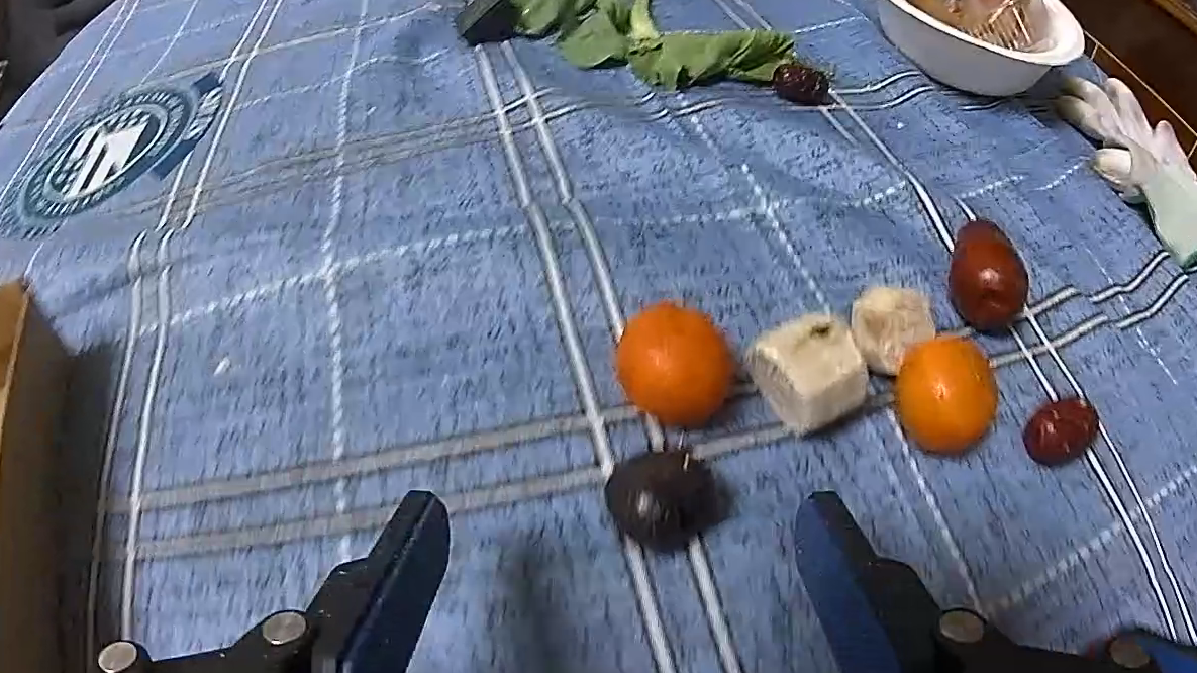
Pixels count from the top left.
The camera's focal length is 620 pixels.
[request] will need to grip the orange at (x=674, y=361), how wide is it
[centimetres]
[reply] about 3.0 cm
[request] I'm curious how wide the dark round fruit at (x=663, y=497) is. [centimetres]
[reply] about 2.6 cm
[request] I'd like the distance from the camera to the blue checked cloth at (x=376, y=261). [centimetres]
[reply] about 19.6 cm
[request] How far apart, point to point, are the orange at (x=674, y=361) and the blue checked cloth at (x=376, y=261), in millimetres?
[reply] about 109 mm
